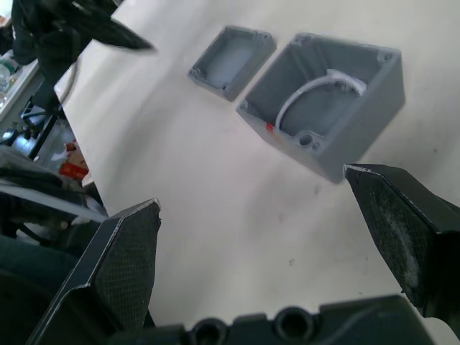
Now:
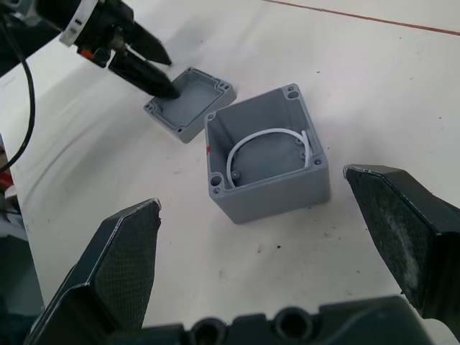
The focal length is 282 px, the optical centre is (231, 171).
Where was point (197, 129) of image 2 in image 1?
[240, 85]
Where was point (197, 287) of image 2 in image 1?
[254, 230]
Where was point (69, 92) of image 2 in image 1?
[119, 74]
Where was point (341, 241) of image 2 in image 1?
hidden
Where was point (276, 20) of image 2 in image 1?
out of view
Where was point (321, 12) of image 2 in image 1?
out of view
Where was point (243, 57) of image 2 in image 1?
[280, 4]
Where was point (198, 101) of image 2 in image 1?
[238, 58]
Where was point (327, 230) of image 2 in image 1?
hidden
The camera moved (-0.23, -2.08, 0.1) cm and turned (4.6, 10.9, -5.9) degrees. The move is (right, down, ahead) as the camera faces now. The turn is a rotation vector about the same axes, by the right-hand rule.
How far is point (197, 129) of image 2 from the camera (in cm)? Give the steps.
In image 1: (240, 85)
Lens distortion: small
Without the rotation = (240, 85) rotated by (-4.6, -10.9, 5.9) degrees = (194, 107)
Disparity in y = 107 − 129 = -22 px
Pixels from centre = 107 − 171 = -64 px
Depth = (focal length × move down − pixels from centre × move ahead) / disparity = (282 × (-2.08) − (-64) × 0.1) / (-22) = (-586.56 − (-6.4)) / (-22) = -580.16 / (-22) = 26.4 cm
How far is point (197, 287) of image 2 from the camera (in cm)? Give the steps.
In image 1: (254, 230)
Lens distortion: small
Without the rotation = (254, 230) rotated by (-4.6, -10.9, 5.9) degrees = (193, 254)
Disparity in y = 254 − 287 = -33 px
Pixels from centre = 254 − 171 = 83 px
Depth = (focal length × move down − pixels from centre × move ahead) / disparity = (282 × (-2.08) − 83 × 0.1) / (-33) = (-586.56 − 8.3) / (-33) = -594.86 / (-33) = 18.0 cm
